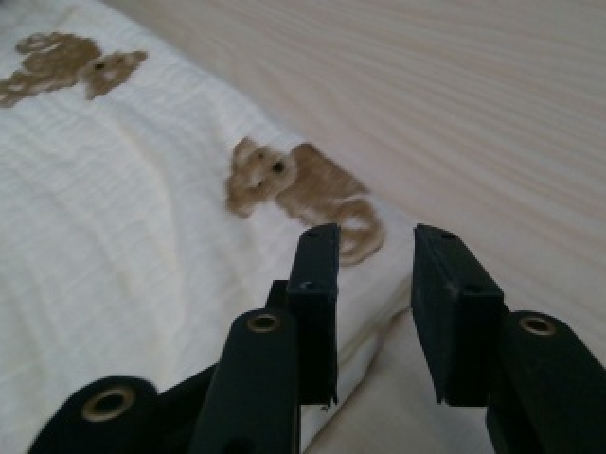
From the look of it, the spot at pixel (247, 328) is seven centimetres from the camera.
The spot at pixel (586, 320) lies at roughly thirteen centimetres from the camera.
Measured from the camera, the spot at pixel (88, 318) is fifteen centimetres away.
From the lens, the spot at pixel (315, 19) is about twenty-four centimetres away.
From the viewpoint of this photo, the spot at pixel (245, 48) is twenty-three centimetres away.
Measured point to point, the spot at pixel (476, 180) and the spot at pixel (245, 48) are fifteen centimetres apart.
Going straight from the spot at pixel (394, 125) to the spot at pixel (315, 19) covers ten centimetres.
